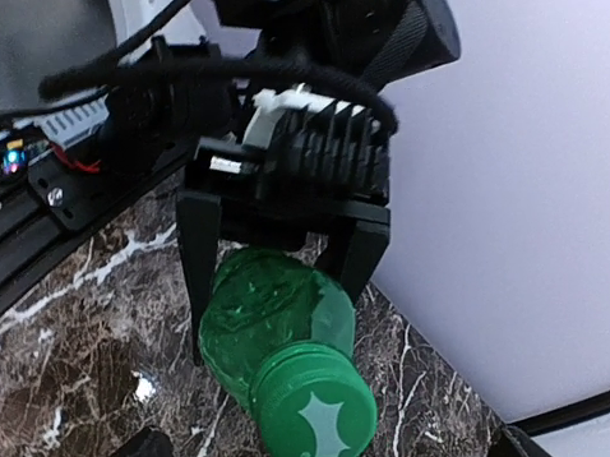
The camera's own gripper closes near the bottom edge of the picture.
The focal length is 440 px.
**Determine, in the wrist camera frame, whether the TCP must shift up or down to point straight at the cap at (315, 409).**
Up

**How far back from the lens is the cap at (315, 409) (inches)?**
4 in

